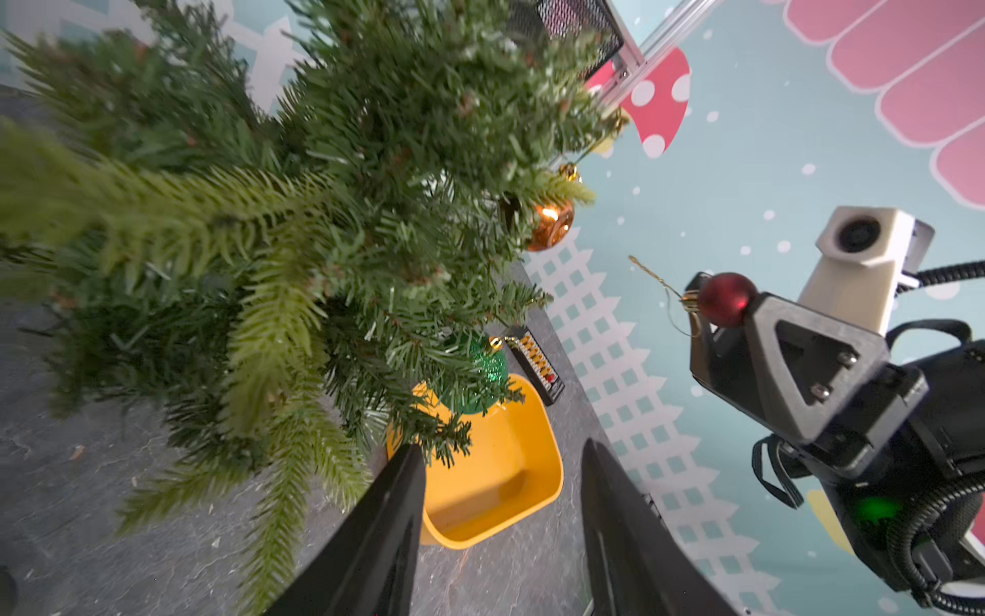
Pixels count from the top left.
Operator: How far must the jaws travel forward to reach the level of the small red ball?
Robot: 10.1 centimetres
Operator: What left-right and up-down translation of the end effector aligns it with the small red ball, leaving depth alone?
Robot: 12.2 centimetres to the right / 0.5 centimetres up
